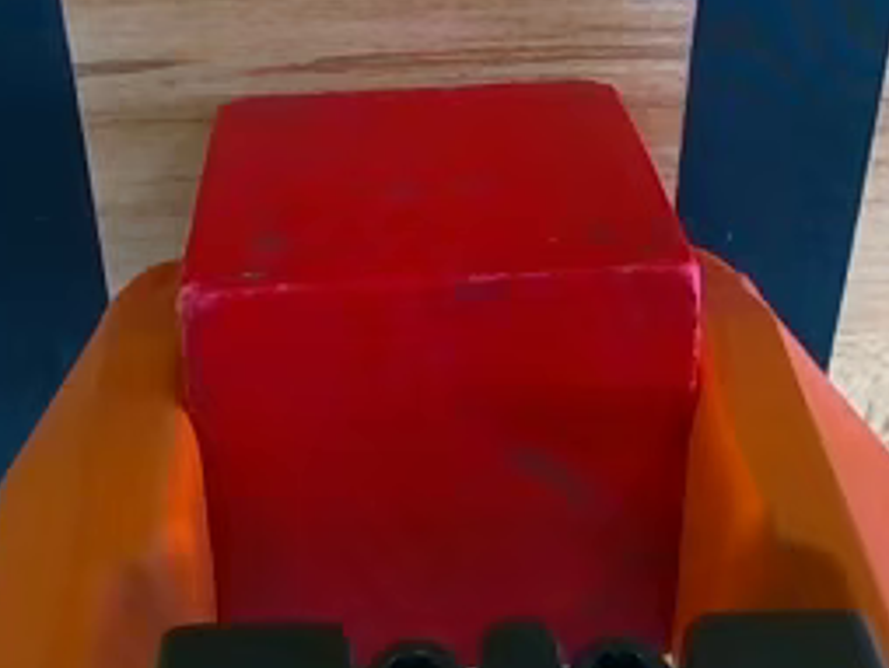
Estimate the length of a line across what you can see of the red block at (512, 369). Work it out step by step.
Real size ~ 3.9 cm
Edge pixels: (186, 386), (693, 360)
Size in the image = sqrt((693 - 186)**2 + (386 - 360)**2) = 508 px
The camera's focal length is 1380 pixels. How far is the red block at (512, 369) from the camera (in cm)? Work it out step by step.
Depth = focal length * real size / size in the image = 1380 * 3.9 / 508 = 10.6 cm
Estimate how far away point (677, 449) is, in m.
0.11
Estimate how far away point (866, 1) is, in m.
0.14
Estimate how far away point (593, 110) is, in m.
0.13
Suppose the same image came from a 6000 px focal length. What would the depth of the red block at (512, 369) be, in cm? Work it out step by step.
Depth = focal length * real size / size in the image = 6000 * 3.9 / 508 = 46.1 cm
